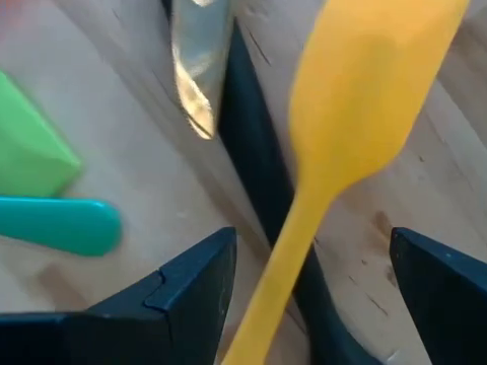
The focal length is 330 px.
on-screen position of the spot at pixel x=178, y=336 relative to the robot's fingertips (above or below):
below
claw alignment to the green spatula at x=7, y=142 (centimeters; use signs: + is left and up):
(11.9, 2.6)
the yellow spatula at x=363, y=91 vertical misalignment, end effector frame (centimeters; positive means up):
4.6
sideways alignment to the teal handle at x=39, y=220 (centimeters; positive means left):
10.9
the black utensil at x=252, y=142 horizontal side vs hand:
left
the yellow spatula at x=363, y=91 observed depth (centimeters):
10.0
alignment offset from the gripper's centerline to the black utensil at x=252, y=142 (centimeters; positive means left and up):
(2.4, 2.7)
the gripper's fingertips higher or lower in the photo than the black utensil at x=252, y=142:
lower
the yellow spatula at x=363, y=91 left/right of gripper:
right
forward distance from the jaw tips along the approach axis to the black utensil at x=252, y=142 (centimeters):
2.3
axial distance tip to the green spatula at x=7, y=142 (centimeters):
2.7
